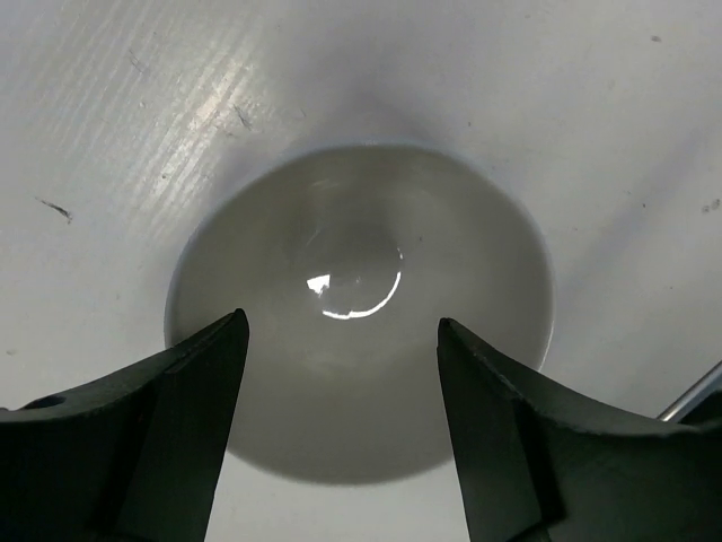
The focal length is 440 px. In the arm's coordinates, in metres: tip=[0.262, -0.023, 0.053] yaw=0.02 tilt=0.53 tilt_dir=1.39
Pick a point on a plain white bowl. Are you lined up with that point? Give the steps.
Plain white bowl: pixel (354, 245)
Going straight down, the gripper lands at: (335, 281)
Offset right in the image ≈ 0.008 m
Offset up in the image ≈ 0.016 m
Image right, in the arm's axes = (cos(yaw), sin(yaw)) = (cos(0.02), sin(0.02)) = (1.000, 0.020)
Image up, in the arm's axes = (-sin(yaw), cos(yaw)) = (-0.020, 1.000)
Move = offset right × image right + offset up × image up = 0.008 × (1.000, 0.020) + 0.016 × (-0.020, 1.000) = (0.008, 0.016) m
Target = tip + move = (0.262, -0.023) + (0.008, 0.016) = (0.270, -0.007) m
Distance to move = √(0.008² + 0.016²) = 0.018 m
Lined up (within 0.02 m)? 0.018 < 0.02, so yes
